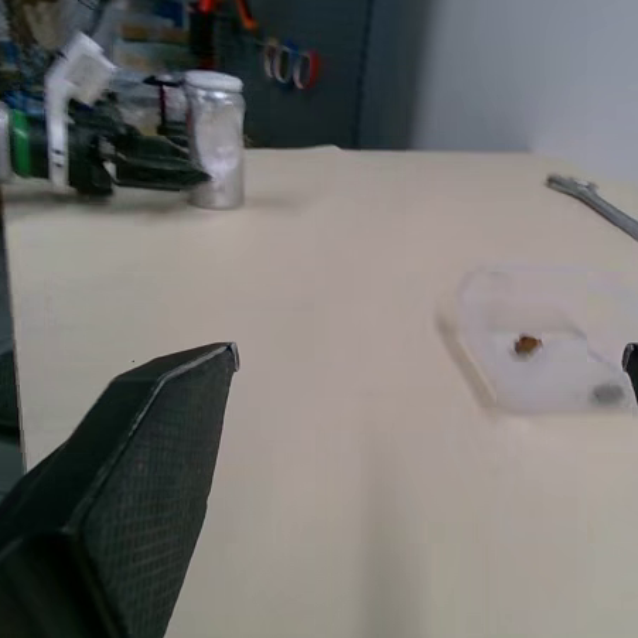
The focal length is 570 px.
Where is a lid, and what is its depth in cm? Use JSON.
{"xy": [197, 78], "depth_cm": 45.0}
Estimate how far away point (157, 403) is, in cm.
7.0
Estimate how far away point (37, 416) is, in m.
0.26
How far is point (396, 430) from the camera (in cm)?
27.2
